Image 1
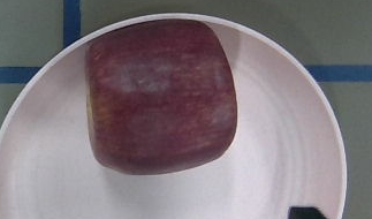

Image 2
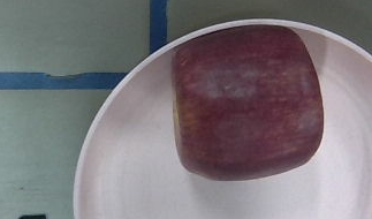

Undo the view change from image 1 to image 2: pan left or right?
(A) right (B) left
(A) right
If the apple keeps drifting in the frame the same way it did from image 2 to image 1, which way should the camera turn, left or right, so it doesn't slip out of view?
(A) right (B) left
(B) left
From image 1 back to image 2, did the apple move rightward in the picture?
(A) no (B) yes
(B) yes
